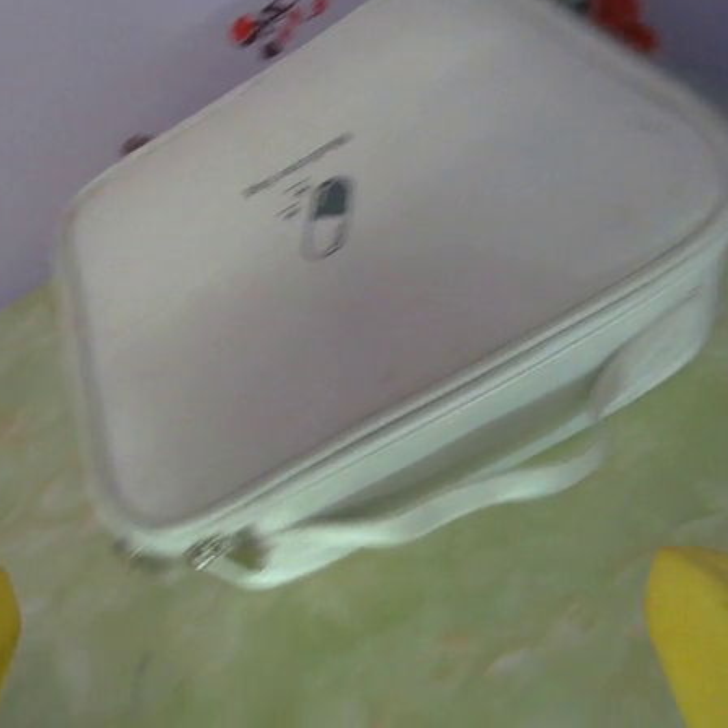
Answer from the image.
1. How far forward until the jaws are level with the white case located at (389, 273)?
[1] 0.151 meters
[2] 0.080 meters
1
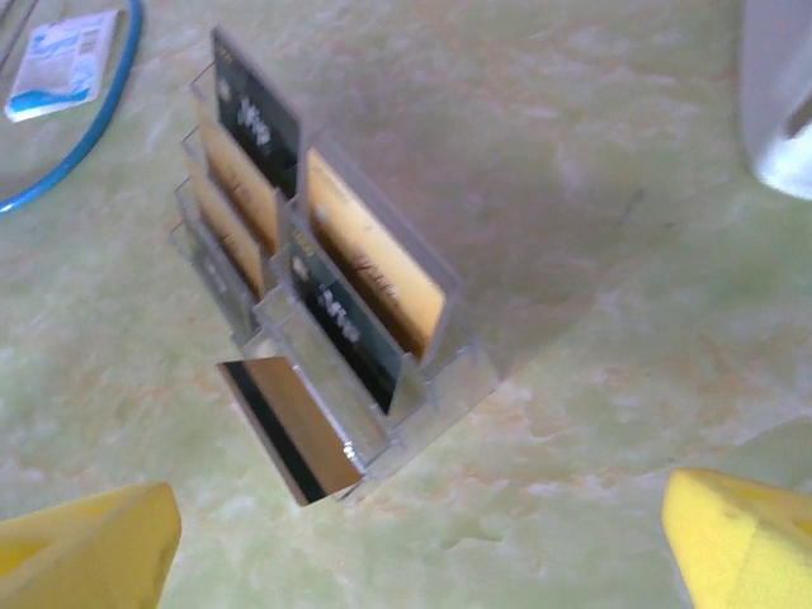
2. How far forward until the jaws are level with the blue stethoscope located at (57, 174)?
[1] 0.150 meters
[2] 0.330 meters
2
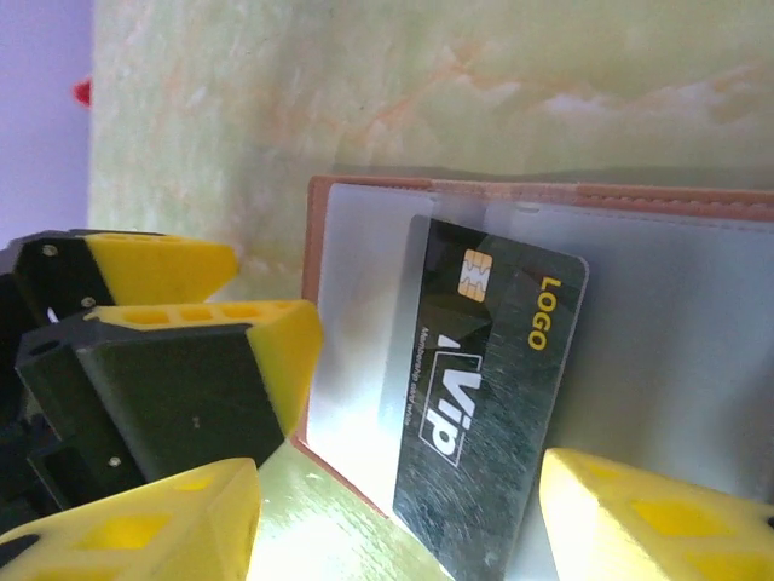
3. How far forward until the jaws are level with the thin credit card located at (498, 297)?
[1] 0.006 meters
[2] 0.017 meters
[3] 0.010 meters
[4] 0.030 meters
4
